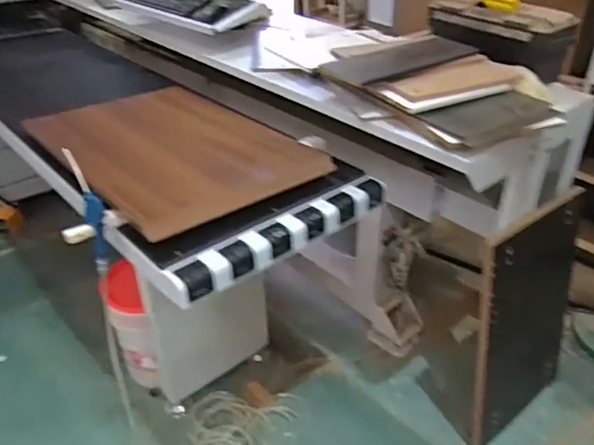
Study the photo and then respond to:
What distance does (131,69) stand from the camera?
2442 mm

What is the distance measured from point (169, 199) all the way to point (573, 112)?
1.160 m

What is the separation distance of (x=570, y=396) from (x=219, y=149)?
1.523 meters

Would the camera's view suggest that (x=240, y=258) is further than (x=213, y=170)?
No

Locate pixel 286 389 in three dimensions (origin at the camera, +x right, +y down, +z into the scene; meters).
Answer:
(-0.038, 0.629, 1.969)

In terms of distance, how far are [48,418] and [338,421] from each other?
113.6cm

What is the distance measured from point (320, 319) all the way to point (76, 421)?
41.57 inches

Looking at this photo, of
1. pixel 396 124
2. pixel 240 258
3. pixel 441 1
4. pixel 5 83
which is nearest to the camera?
pixel 240 258

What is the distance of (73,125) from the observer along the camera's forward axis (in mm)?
1544

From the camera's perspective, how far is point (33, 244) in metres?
2.530

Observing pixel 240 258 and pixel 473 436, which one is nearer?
pixel 240 258

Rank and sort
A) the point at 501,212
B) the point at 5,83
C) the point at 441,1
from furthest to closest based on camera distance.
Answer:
1. the point at 5,83
2. the point at 441,1
3. the point at 501,212

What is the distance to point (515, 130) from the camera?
3.991 feet

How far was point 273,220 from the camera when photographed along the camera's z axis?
3.941 ft

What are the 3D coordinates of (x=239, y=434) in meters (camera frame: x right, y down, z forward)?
(-0.191, 0.712, 1.772)

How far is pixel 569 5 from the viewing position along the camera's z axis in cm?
203.3

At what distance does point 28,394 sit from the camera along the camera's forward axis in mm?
2091

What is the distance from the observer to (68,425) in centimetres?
213.8

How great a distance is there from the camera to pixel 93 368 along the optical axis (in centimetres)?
221.7

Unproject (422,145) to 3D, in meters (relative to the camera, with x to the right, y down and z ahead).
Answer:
(0.300, -0.184, 1.232)

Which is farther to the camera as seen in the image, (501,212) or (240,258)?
(501,212)

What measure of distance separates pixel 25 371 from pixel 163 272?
55.50 inches

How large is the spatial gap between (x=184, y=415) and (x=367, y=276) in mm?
839
